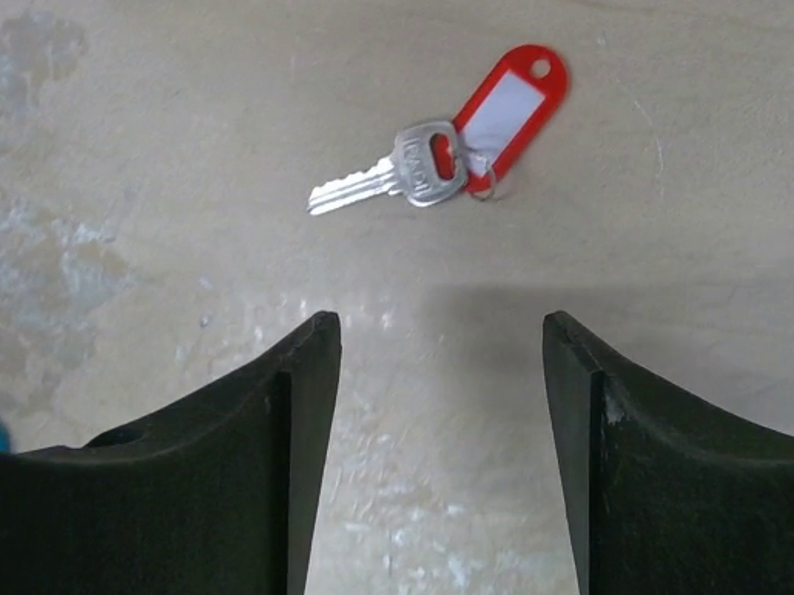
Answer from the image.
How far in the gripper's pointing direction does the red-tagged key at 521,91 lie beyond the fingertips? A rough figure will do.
7 cm
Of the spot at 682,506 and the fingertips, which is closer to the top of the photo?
the fingertips
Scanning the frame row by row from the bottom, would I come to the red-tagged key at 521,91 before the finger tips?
no
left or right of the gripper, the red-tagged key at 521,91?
right
